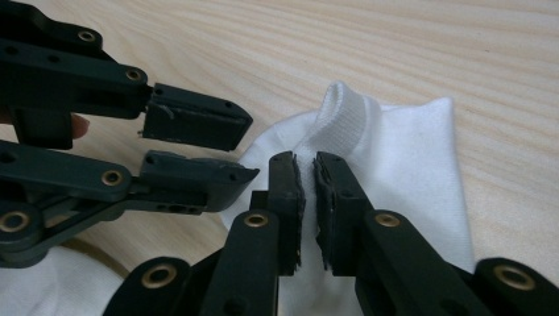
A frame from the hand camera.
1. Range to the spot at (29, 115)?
About 4.0in.
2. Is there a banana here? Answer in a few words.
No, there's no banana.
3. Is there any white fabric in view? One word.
Yes
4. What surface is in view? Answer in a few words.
A light wood-grain surface
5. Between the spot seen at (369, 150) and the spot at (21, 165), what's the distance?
About 3.9in.
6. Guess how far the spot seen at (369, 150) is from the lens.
About 3.9in.
